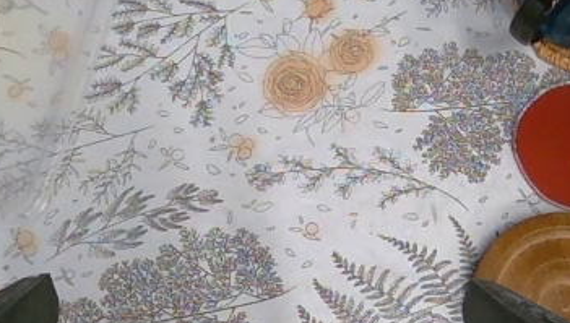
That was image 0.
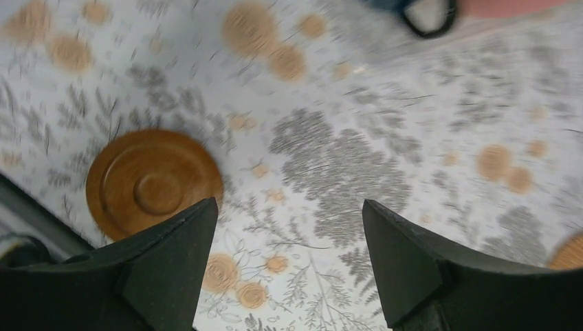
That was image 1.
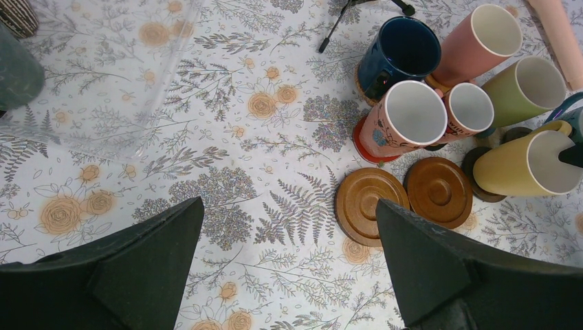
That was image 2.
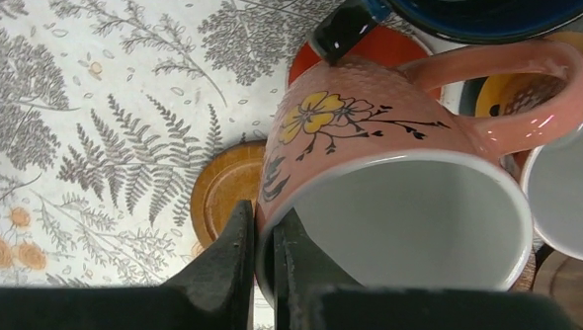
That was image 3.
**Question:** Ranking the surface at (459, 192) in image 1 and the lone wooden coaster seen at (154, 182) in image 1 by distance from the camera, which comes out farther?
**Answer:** the surface at (459, 192) in image 1

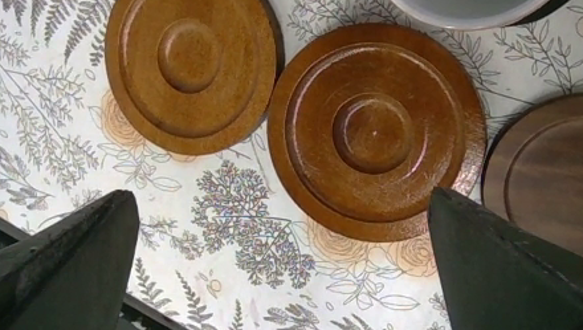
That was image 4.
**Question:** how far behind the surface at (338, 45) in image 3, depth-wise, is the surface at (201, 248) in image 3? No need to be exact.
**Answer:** approx. 159 millimeters

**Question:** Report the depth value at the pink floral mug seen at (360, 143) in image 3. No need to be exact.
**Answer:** approx. 113 millimeters

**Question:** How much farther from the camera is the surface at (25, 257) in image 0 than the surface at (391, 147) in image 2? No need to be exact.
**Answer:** 56 millimeters

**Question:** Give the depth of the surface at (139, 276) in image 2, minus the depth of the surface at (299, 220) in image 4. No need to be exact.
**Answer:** -232 millimeters

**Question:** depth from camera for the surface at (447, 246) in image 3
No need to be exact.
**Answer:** approx. 162 millimeters

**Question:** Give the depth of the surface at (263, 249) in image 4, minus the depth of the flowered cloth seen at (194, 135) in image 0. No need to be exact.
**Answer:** -102 millimeters

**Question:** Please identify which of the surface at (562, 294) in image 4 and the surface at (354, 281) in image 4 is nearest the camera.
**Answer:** the surface at (562, 294) in image 4

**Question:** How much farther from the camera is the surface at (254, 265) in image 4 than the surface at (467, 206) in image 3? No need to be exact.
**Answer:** 182 millimeters

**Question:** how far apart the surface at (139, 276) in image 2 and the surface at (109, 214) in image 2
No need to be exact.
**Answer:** approx. 316 millimeters

